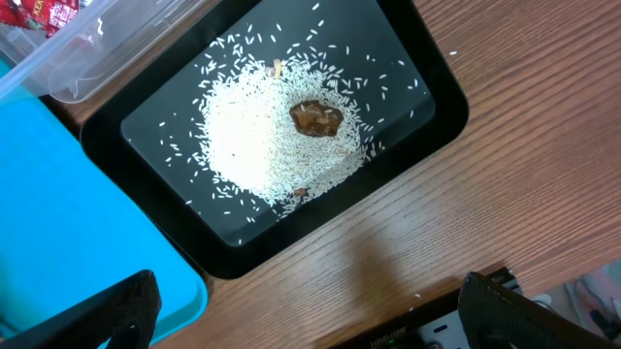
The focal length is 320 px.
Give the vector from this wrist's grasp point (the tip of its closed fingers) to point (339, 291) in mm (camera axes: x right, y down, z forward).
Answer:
(36, 100, 263)

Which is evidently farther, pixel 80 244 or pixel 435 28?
pixel 80 244

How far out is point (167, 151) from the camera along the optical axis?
294 millimetres

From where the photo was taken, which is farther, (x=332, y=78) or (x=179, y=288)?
(x=179, y=288)

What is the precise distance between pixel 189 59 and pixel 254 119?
0.073 meters

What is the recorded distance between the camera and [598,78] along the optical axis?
278 millimetres

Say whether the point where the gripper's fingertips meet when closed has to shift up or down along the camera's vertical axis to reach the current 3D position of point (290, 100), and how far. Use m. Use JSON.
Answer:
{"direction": "up", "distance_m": 0.099}

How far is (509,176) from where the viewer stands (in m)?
0.311

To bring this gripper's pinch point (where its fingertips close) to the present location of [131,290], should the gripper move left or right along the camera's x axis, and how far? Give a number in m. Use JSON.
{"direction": "left", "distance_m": 0.046}

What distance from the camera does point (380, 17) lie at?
257mm

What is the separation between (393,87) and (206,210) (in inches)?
8.46

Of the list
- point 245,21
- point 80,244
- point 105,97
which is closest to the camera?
point 245,21

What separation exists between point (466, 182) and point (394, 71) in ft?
0.441

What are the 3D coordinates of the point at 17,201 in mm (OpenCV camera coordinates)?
(-287, 28, 308)

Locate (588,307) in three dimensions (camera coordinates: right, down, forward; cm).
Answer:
(33.1, 15.9, 36.9)

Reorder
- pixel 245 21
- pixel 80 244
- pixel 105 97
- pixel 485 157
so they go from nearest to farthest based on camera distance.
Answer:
1. pixel 245 21
2. pixel 105 97
3. pixel 485 157
4. pixel 80 244

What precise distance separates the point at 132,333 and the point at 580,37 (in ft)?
1.215

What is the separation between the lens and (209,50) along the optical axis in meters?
0.263

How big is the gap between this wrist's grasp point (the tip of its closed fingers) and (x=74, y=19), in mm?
180

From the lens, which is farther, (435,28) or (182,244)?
(182,244)

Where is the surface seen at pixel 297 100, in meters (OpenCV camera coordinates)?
(-0.009, -0.064, 0.278)

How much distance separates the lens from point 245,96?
0.907 feet

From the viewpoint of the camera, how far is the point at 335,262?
1.127 feet

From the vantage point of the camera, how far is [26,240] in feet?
1.064

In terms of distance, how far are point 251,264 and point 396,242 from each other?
153 mm

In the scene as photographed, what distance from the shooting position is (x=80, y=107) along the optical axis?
11.01 inches
